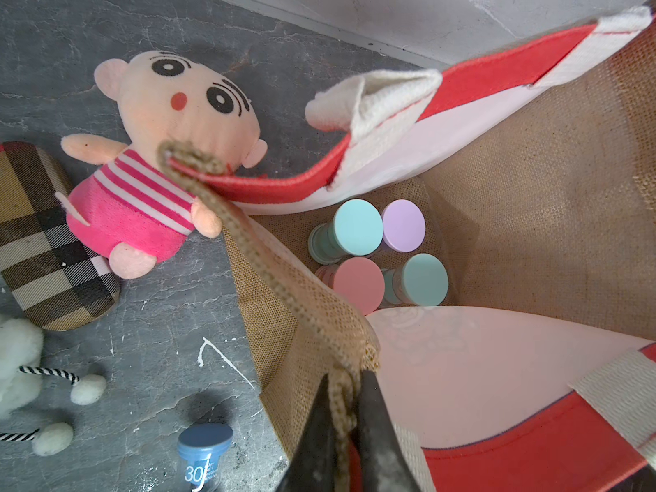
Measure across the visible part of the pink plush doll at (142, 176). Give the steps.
Physical size ≈ 17.0 cm
Edges: (99, 253), (205, 66)
Size in the image = √((205 − 99)² + (253 − 66)²) = 215 px
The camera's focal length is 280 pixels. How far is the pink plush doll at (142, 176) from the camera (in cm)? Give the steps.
Distance = focal length × physical size ÷ size in the image = 280 × 17.0 ÷ 215 = 22.1 cm
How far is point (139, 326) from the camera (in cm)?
26.2
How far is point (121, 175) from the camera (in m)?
0.223
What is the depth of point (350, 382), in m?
0.078
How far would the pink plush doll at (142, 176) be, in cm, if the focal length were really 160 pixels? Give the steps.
Distance = focal length × physical size ÷ size in the image = 160 × 17.0 ÷ 215 = 12.7 cm
